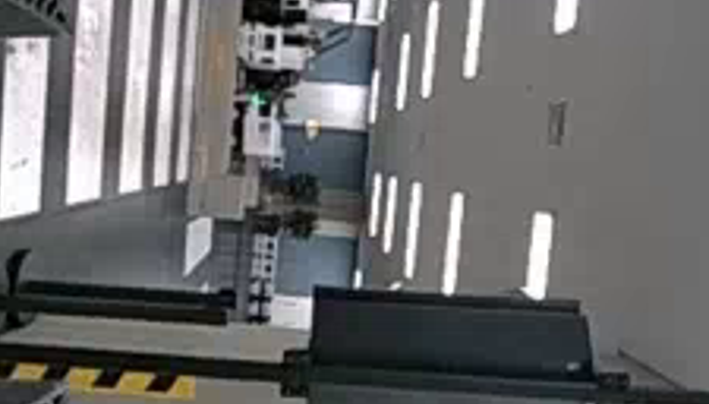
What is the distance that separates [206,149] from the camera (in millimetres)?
6916

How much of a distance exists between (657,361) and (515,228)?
6.669 feet

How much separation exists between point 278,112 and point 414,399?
27.433 feet

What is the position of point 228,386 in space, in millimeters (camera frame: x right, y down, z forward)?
(-441, 643, 2344)

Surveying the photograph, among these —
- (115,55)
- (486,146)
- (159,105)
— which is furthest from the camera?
(486,146)

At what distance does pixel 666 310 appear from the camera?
293.4 cm

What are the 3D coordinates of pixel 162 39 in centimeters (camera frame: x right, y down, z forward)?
(-136.9, -115.3, 476.7)

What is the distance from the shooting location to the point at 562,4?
4.400 m

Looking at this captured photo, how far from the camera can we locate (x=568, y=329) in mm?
1754

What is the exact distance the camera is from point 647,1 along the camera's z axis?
3.363 metres

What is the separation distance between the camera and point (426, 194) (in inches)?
310.64

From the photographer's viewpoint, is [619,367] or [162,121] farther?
[162,121]

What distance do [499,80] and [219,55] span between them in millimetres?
3088

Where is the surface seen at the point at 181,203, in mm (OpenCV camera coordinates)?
(-1585, 15, 6129)

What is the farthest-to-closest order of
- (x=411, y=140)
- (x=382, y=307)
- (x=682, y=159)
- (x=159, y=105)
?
(x=411, y=140)
(x=159, y=105)
(x=682, y=159)
(x=382, y=307)

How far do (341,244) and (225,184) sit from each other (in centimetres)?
550.4

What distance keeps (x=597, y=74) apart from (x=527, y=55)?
1.291 m

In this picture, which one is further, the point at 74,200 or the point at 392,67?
the point at 392,67

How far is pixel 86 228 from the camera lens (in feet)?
11.397

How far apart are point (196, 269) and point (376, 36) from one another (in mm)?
6126

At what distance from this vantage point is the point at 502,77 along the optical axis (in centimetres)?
556.9

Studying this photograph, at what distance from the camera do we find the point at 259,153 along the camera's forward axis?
9106mm

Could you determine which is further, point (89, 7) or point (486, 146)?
point (486, 146)
